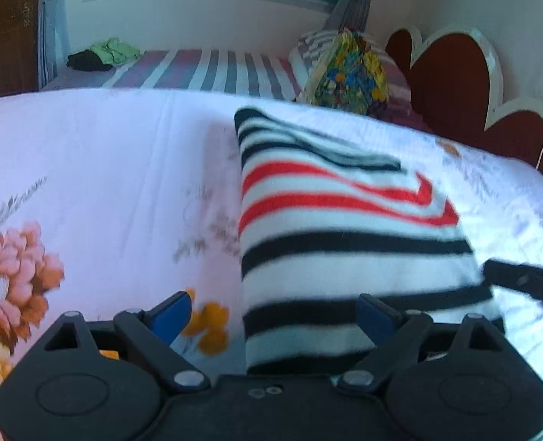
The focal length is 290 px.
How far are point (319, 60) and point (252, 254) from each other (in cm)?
126.7

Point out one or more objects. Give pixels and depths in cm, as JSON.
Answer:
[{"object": "pale pink floral sheet", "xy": [90, 166], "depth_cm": 25.0}]

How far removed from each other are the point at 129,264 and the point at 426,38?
5.702 feet

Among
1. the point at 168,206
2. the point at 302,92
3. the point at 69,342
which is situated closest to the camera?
the point at 69,342

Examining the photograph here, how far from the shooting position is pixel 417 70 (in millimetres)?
1274

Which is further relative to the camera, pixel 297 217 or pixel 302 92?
pixel 302 92

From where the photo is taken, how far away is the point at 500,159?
0.523 meters

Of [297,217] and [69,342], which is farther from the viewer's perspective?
[297,217]

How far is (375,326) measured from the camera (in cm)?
11.0

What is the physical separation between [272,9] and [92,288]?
5.827 ft

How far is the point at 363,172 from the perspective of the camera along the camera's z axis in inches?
10.06

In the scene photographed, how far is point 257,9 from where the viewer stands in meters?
1.352

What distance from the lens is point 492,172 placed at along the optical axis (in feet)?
1.523

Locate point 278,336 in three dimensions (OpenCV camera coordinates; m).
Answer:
(0.004, 0.062, 0.144)

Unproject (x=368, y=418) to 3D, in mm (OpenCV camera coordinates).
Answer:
(20, 40, 45)

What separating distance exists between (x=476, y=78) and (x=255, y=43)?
1251mm

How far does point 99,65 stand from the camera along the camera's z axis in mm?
1056

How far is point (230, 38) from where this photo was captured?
1.459 metres
